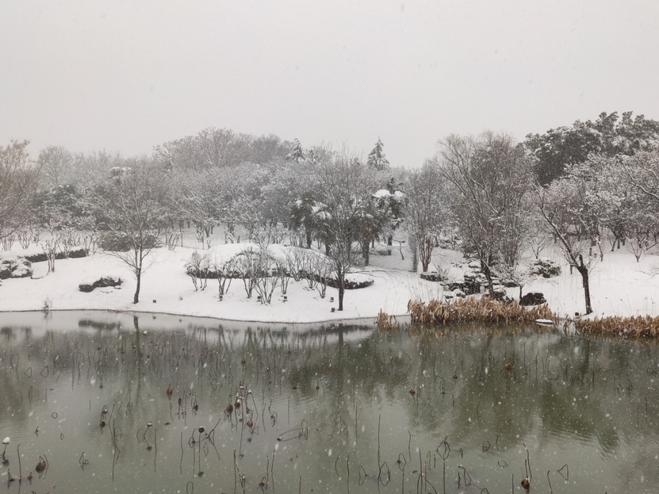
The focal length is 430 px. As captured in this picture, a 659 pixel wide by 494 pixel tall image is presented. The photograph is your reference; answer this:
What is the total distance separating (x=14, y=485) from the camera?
6281 mm

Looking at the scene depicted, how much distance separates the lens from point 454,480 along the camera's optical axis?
6426mm

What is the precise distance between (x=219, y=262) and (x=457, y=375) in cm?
1475

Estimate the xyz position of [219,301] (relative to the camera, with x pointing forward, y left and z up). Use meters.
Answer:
(20.06, 5.14, -2.54)

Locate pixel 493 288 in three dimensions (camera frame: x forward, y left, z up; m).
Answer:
(21.26, -8.20, -2.05)

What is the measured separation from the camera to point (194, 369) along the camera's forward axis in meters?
11.6

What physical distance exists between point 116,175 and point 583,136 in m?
37.8

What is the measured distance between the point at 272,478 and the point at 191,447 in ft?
5.67

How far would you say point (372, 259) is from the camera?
29.5 metres

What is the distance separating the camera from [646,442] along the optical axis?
292 inches

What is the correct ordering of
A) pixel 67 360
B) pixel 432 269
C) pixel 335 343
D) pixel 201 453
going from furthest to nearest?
pixel 432 269 > pixel 335 343 > pixel 67 360 > pixel 201 453

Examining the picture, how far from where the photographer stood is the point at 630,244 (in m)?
29.1

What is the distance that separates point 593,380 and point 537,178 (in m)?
23.2

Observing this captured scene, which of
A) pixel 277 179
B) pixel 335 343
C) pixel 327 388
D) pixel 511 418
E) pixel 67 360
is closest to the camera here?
pixel 511 418

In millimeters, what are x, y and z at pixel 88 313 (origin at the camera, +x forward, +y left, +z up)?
(19581, 10930, -3011)

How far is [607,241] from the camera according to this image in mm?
29869

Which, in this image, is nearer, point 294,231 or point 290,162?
point 294,231

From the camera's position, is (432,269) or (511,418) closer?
(511,418)

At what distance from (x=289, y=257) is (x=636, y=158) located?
21.8 metres

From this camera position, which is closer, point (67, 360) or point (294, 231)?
point (67, 360)

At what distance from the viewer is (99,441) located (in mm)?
7602

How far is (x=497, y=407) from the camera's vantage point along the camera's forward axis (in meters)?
9.06

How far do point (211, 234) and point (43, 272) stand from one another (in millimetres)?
15753
